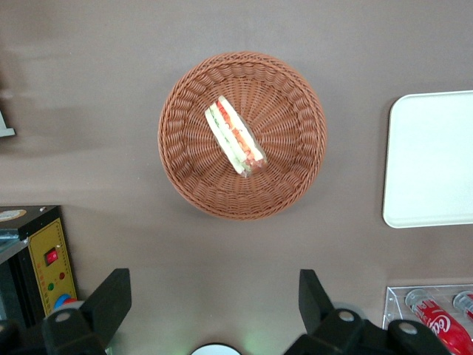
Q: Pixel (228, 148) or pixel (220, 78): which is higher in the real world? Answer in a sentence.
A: Of pixel (228, 148) and pixel (220, 78), pixel (228, 148) is higher.
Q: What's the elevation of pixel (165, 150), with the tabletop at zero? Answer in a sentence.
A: Relative to the tabletop, the height of pixel (165, 150) is 56 millimeters.
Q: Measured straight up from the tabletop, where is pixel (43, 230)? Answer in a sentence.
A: Relative to the tabletop, the height of pixel (43, 230) is 69 millimeters.
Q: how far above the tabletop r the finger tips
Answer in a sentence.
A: To bring its tips level with the tabletop, the hand must descend 411 millimeters.
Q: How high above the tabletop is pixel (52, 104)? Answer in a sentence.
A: Measured up from the tabletop, pixel (52, 104) is at 0 millimeters.
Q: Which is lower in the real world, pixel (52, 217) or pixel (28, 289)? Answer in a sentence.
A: Of pixel (52, 217) and pixel (28, 289), pixel (52, 217) is lower.
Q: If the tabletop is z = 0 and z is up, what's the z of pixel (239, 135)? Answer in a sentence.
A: Relative to the tabletop, the height of pixel (239, 135) is 98 millimeters.
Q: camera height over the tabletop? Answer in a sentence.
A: The camera is 554 millimeters above the tabletop.
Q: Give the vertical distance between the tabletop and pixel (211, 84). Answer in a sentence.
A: Pixel (211, 84) is 16 millimeters above the tabletop.
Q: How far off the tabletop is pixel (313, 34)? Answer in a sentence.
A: Measured up from the tabletop, pixel (313, 34) is at 0 millimeters.
